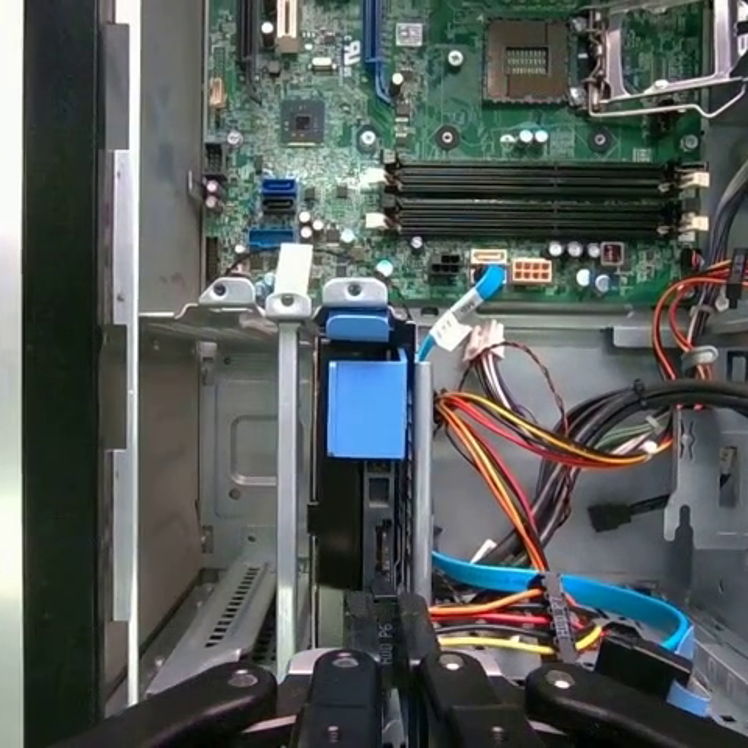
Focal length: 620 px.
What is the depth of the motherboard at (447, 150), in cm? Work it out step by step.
True size ≈ 24.4 cm
Opposite edges: (205, 149), (700, 153)
Apparent size = √((700 - 205)² + (153 - 149)²) = 495 px
Distance = focal length × true size / apparent size = 620 × 24.4 / 495 = 30.6 cm
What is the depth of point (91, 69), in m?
0.150
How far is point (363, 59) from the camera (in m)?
0.304
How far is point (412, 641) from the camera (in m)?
0.125
